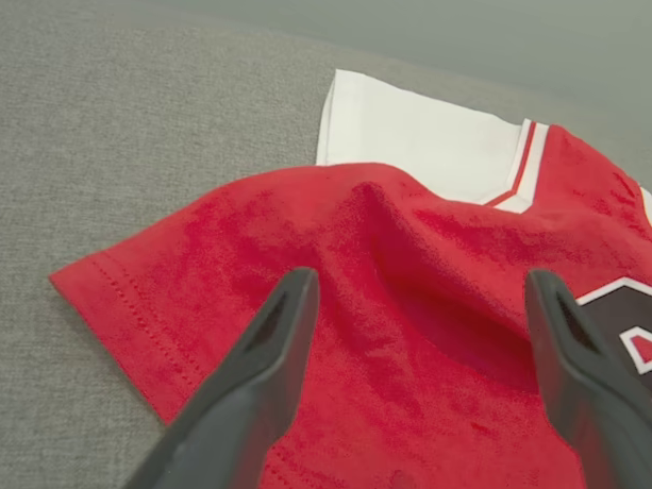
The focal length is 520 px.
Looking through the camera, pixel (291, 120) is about 10.8in away.
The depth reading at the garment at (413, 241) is 6.7in.
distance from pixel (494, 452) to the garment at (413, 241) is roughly 3.0in
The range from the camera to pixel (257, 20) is 24.9in.
